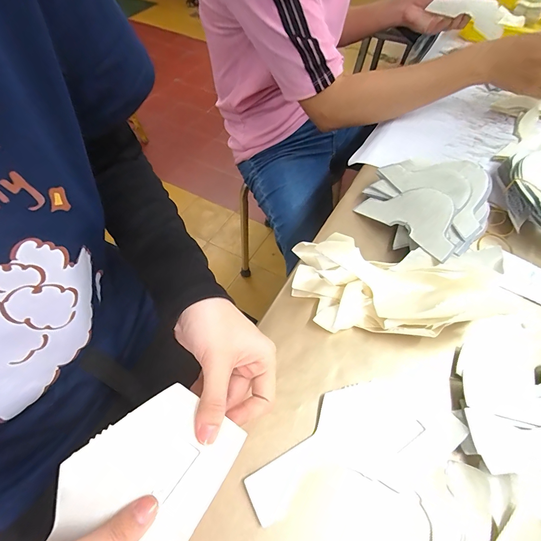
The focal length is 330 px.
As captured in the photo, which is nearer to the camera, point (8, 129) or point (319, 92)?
point (8, 129)

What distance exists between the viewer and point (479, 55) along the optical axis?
434 millimetres

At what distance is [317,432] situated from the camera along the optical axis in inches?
11.35

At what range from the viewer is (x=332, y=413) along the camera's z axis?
0.969 ft

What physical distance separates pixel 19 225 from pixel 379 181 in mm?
387

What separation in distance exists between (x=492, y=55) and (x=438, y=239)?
11.37 inches

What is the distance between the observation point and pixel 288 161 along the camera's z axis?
0.69 m

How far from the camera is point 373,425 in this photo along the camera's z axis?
290mm

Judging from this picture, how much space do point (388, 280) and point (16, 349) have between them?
32.7 cm

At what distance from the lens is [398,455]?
0.912 feet

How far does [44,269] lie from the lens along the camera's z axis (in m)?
0.23

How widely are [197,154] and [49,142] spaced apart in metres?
1.62

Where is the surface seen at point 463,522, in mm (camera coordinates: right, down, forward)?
(148, 193, 250)

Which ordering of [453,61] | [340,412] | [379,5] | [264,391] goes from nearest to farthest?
[264,391] → [340,412] → [453,61] → [379,5]

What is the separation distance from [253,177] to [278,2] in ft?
1.06

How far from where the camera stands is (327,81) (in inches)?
19.10

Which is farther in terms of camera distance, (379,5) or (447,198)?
(379,5)

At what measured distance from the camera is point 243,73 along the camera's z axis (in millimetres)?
619

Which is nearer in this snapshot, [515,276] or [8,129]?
[8,129]

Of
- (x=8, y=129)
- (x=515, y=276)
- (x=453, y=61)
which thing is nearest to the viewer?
(x=8, y=129)

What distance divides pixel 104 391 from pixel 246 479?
0.592 feet

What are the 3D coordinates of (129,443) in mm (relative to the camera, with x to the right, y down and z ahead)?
(-97, 119, 225)

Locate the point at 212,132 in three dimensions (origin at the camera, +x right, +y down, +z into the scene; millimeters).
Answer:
(-296, -703, 1666)
